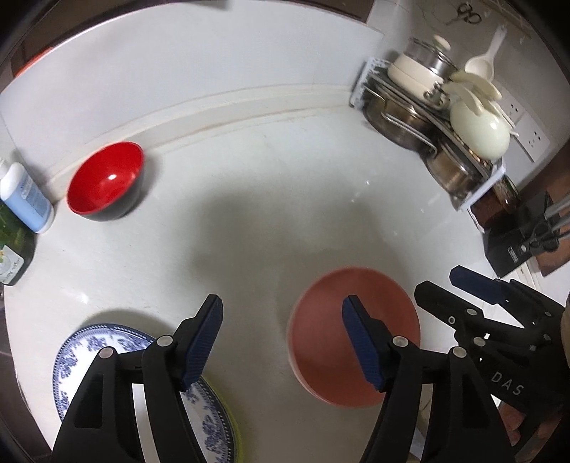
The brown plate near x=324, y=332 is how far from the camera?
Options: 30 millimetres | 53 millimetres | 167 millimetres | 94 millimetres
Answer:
167 millimetres
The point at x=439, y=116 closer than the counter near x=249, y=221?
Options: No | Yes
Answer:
No
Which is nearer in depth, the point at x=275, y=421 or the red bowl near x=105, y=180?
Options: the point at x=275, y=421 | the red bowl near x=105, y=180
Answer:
the point at x=275, y=421
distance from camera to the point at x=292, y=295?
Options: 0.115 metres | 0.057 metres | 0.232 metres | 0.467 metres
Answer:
0.232 metres
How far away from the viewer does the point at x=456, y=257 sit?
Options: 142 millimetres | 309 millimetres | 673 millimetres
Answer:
309 millimetres
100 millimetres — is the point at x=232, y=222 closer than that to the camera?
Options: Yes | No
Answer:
No
